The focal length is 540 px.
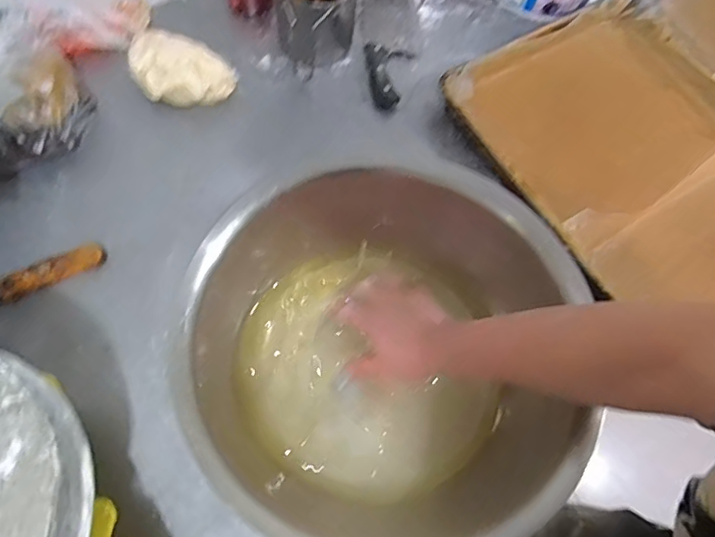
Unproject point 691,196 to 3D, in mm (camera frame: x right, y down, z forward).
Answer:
(480, -103, 789)

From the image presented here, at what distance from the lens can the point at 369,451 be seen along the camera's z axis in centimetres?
60.1

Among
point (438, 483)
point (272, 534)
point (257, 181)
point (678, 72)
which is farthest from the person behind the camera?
point (678, 72)

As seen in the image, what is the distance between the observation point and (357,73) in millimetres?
838

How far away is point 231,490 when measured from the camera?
466 millimetres

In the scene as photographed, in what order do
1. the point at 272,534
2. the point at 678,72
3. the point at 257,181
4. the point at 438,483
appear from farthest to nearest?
the point at 678,72 > the point at 257,181 > the point at 438,483 > the point at 272,534

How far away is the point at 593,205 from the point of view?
2.556 ft

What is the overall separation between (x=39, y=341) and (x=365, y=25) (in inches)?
25.08

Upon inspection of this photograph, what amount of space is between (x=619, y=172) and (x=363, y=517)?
59.8cm

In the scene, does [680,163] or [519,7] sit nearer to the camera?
[680,163]

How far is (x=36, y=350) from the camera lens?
2.068 feet

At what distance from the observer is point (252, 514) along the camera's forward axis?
0.462m

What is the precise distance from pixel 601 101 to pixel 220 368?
0.677m

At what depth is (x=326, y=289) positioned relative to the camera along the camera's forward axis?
654 millimetres

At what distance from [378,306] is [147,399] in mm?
288

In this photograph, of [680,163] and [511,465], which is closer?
[511,465]

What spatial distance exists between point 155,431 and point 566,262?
492 millimetres

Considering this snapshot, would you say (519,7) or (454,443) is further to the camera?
(519,7)

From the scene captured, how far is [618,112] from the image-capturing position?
32.81 inches

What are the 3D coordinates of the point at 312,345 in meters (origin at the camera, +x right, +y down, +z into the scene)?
(-0.054, 0.092, 0.638)

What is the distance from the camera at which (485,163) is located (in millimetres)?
784

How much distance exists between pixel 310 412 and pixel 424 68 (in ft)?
1.843

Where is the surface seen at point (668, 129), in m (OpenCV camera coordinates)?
(0.472, -0.210, 0.836)
